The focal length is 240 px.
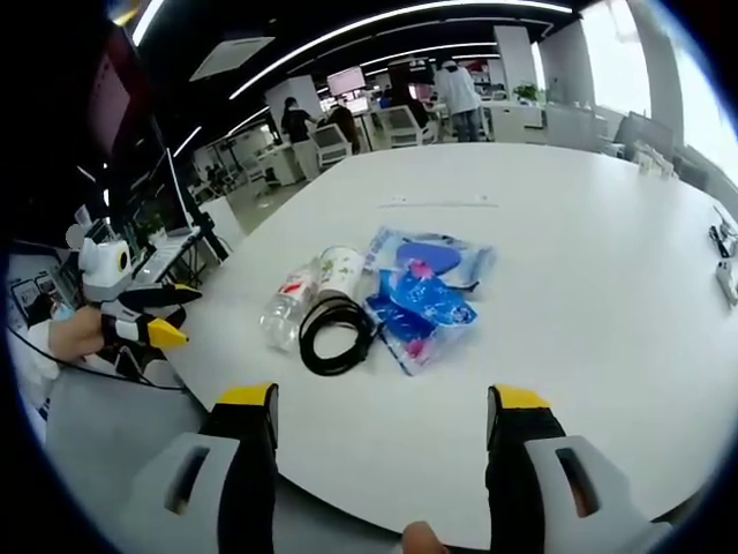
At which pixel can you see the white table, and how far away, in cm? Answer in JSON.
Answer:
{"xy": [577, 335], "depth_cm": 22.4}

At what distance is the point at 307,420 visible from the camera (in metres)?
0.246

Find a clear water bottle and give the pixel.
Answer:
(286, 308)

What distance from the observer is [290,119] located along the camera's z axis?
280.4 centimetres

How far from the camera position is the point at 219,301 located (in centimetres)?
48.7

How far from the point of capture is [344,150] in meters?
2.664

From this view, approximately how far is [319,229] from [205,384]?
446 mm

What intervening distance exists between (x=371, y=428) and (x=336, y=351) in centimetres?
11.9

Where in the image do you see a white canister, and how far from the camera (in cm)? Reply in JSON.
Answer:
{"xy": [339, 272], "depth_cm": 34.3}

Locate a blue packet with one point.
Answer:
(420, 308)

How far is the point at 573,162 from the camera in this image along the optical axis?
580mm

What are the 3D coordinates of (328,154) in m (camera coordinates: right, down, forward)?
(-0.674, -1.611, 2.741)

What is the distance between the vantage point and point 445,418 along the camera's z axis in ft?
0.703

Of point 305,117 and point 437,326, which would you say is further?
point 305,117

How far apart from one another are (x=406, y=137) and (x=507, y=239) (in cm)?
258.7

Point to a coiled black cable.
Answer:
(336, 338)

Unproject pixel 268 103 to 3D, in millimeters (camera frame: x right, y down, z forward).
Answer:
(-2872, -4514, 4458)

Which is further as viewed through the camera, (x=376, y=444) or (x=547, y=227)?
(x=547, y=227)

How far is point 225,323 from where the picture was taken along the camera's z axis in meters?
0.421

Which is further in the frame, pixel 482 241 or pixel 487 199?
pixel 487 199

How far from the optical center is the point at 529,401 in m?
0.078

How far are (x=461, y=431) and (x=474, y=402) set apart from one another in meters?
0.034
